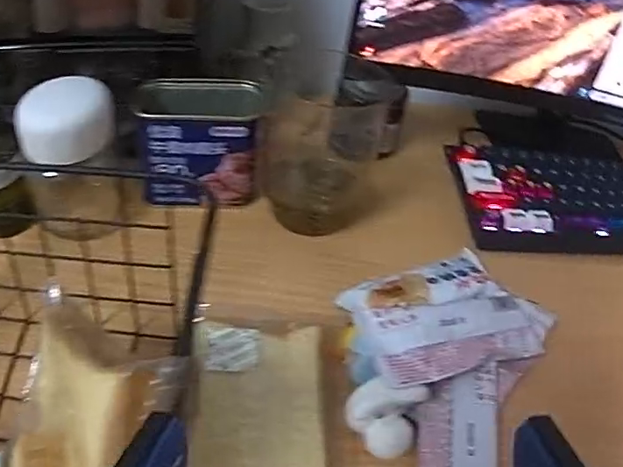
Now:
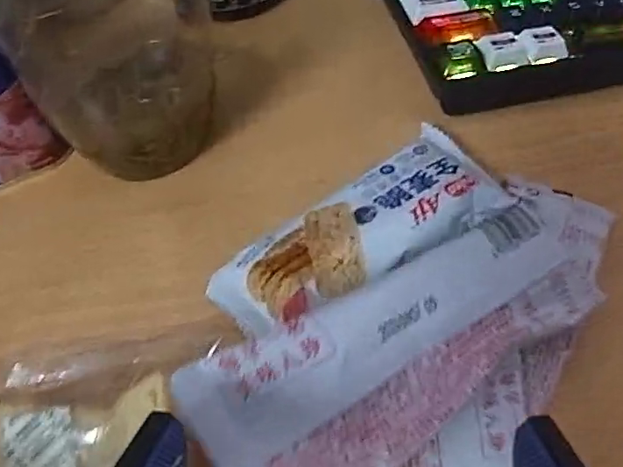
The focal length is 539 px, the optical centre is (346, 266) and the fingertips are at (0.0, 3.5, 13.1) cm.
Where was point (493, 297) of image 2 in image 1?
[489, 328]
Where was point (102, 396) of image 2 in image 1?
[277, 330]
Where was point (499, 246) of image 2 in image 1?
[496, 308]
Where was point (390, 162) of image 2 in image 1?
[445, 261]
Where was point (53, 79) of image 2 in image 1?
[277, 159]
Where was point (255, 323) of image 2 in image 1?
[363, 320]
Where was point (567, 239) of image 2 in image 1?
[529, 320]
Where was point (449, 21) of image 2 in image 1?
[489, 196]
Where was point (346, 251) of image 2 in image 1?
[422, 293]
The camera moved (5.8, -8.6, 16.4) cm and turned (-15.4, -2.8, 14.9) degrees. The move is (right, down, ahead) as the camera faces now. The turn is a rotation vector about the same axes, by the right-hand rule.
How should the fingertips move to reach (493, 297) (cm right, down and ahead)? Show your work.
Same point in image 1: (489, 328)
Lens distortion: small
Corrected for the turn = (489, 328) rotated by (15.4, 2.8, -14.9) degrees = (512, 140)
Disparity in y = 140 − 297 = -157 px
Pixels from centre = 140 − 266 = -126 px
Depth = (focal length × move down − pixels from centre × move ahead) ÷ disparity = (539 × (-8.6) − (-126) × 16.4) ÷ (-157) = (-4635.4 − (-2066.4)) ÷ (-157) = -2569 ÷ (-157) = 16.4 cm
Right of the camera = (x − centre x) × depth ÷ focal length = (493 − 346) × 16.4 ÷ 539 = 4.5 cm
Down from the camera = (y − centre y) × depth ÷ focal length = (297 − 266) × 16.4 ÷ 539 = 0.9 cm
From the fingertips = (right, down, depth) − fingertips = (4.5, 0.9, 16.4) − (0.0, 3.5, 13.1) = (4.5, -2.6, 3.3) cm
Between the fingers? no
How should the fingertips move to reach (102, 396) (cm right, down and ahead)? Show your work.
Same point in image 1: (277, 330)
Lens distortion: too large to triangulate
Estimated depth ≈ 16.9 cm
Right of the camera ≈ -8.4 cm
Down from the camera ≈ 4.5 cm
From the fingertips = (right, down, depth) − fingertips = (-8.4, 4.5, 16.9) − (0.0, 3.5, 13.1) = (-8.4, 1.0, 3.8) cm
Between the fingers? no
